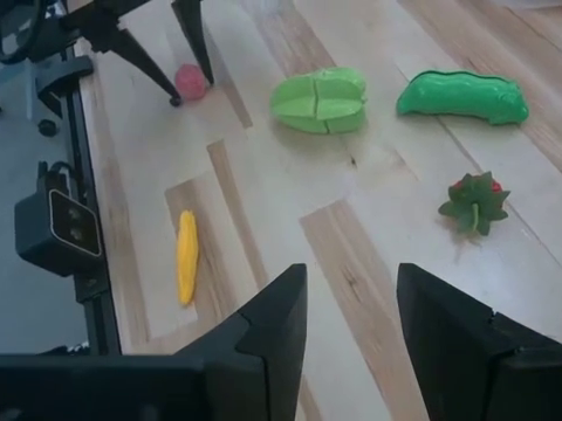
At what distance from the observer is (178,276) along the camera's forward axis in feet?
0.872

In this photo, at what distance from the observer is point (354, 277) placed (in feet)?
0.806

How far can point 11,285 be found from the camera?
4.489ft

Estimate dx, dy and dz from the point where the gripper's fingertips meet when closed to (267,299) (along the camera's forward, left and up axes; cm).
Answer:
(-2.6, 2.4, 0.0)

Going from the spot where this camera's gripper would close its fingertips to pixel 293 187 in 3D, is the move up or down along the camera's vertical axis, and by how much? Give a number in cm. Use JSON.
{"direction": "up", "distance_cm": 3.6}

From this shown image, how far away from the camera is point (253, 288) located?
0.259 m

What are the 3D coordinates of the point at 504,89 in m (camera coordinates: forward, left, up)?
(0.257, -0.159, 0.086)

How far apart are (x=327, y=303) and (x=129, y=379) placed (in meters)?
0.214

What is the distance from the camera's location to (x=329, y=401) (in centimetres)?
21.6

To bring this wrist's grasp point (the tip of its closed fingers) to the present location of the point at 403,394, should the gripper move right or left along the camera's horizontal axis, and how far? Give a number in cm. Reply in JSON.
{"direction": "right", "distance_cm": 4.8}

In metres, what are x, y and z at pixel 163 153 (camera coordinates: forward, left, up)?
(0.335, 0.099, 0.048)

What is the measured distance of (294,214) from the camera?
0.278 metres

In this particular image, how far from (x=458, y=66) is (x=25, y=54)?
13.12 inches

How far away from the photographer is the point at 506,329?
2.48 inches

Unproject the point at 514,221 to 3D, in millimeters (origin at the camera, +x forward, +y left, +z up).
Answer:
(237, -154, -7)

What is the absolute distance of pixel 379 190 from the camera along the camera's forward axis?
0.271m

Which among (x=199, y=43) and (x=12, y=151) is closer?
(x=199, y=43)

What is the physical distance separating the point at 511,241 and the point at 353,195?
0.109 metres

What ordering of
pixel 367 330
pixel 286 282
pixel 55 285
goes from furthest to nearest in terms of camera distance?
pixel 55 285
pixel 367 330
pixel 286 282

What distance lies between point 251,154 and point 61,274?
0.524 ft

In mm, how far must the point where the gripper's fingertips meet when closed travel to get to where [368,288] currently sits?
141

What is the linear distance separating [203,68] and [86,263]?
191 mm

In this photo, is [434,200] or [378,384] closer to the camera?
[378,384]

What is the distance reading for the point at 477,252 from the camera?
0.767ft

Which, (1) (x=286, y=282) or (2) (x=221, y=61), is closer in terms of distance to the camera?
(1) (x=286, y=282)

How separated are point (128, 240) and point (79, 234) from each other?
0.117 ft

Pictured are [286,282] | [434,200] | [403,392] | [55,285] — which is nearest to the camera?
[286,282]
